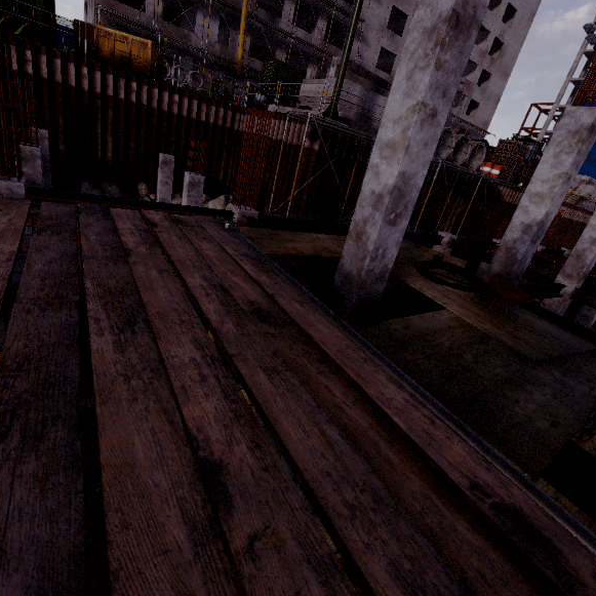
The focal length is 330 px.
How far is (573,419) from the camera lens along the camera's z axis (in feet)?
12.0

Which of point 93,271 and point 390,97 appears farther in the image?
point 390,97

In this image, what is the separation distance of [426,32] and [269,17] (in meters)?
36.3

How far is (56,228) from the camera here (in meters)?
1.75

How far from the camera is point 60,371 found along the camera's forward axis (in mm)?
874

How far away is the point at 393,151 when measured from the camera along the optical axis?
4465 mm

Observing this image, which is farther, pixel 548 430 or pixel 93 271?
pixel 548 430

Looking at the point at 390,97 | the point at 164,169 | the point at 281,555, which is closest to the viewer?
the point at 281,555

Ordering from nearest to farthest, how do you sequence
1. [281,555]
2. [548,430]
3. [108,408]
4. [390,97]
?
[281,555] < [108,408] < [548,430] < [390,97]

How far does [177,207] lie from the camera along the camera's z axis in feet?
26.7

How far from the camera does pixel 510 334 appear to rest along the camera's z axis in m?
5.35

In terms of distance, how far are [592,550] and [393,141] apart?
4.63 metres

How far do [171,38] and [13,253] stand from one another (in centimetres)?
3510

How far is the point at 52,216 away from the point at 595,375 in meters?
6.73

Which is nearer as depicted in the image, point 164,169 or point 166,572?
point 166,572

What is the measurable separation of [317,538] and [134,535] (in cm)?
33

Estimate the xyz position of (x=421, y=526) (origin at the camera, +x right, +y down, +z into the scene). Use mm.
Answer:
(277, 512, 739)

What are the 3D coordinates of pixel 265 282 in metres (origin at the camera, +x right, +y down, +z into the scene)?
(-0.17, -0.08, 1.73)

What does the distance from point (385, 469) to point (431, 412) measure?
301 millimetres

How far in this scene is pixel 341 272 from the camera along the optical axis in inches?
216

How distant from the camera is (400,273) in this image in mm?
7146

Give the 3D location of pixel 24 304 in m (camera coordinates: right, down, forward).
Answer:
(-0.90, 0.02, 1.10)

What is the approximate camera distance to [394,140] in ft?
14.6
